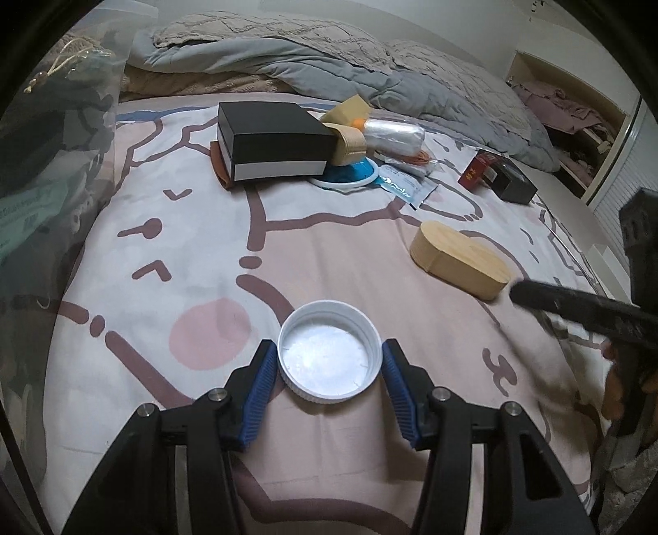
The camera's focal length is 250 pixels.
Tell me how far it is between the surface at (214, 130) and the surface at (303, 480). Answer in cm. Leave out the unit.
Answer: 36.7
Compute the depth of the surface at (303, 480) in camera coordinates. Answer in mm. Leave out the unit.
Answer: 84
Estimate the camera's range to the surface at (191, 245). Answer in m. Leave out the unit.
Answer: 0.155
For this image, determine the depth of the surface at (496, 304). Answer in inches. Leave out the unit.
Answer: 6.9
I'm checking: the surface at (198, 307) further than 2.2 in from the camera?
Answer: Yep.
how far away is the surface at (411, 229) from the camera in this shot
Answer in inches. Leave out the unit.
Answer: 8.3
